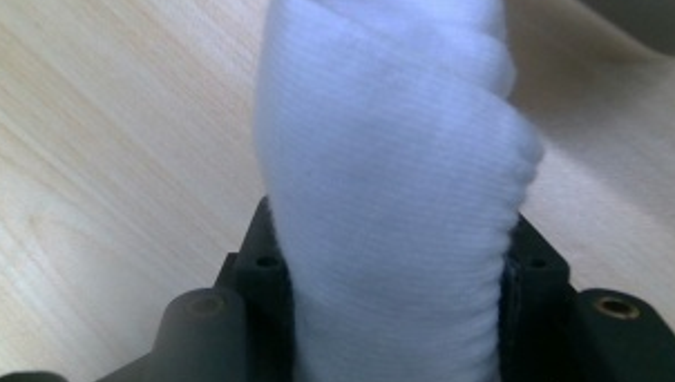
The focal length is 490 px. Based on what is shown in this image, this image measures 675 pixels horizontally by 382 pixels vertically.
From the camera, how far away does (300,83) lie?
7.1 cm

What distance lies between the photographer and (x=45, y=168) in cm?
14.2

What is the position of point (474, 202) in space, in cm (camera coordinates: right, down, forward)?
(2.1, 0.2, 7.3)

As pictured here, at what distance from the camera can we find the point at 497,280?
0.078 m

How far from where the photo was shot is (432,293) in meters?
0.074

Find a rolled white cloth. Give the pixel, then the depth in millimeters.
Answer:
[390, 130], 70 millimeters

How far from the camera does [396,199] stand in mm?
71

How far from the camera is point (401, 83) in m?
0.069

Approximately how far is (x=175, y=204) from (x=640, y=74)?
0.419ft

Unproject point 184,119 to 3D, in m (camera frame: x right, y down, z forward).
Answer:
(-0.043, -0.020, 0.137)

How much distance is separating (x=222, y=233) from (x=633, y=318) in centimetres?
10.1

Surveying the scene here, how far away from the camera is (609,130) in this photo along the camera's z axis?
0.124m

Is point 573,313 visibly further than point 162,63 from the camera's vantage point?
No

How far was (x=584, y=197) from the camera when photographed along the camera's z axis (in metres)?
0.125

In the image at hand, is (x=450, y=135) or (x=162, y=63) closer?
(x=450, y=135)

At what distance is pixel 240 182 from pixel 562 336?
0.299 ft
